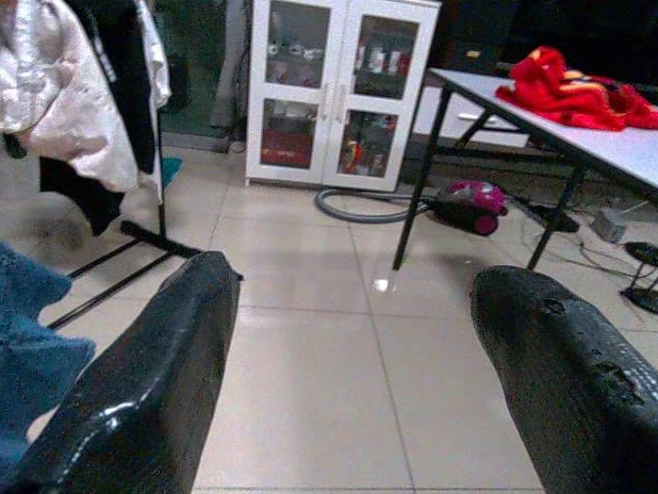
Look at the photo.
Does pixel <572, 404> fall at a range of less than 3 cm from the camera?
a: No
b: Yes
a
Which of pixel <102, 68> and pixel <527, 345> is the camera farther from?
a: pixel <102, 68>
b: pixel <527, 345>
a
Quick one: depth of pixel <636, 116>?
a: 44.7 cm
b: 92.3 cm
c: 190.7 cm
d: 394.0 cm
b
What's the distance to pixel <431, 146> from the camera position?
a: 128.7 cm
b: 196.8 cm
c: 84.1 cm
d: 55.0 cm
a
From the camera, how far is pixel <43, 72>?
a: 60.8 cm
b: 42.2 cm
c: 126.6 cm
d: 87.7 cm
d
